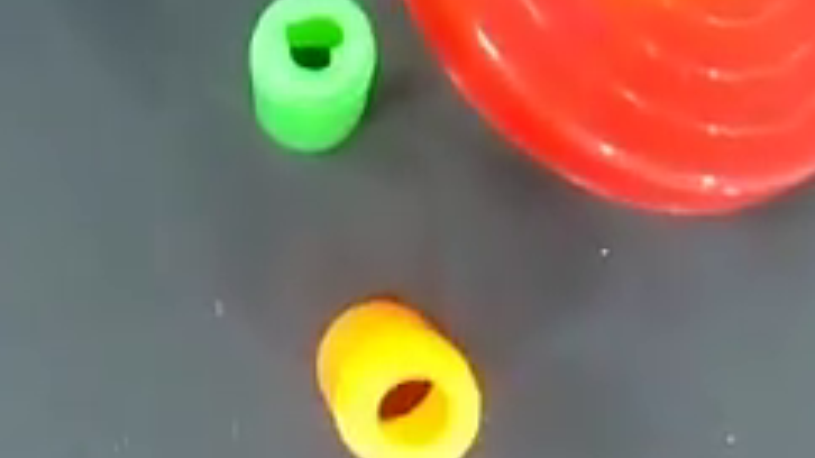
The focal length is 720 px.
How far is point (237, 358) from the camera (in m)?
0.181
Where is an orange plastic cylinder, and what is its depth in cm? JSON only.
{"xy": [399, 385], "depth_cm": 13.8}
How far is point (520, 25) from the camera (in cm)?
16.2
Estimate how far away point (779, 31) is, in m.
0.169
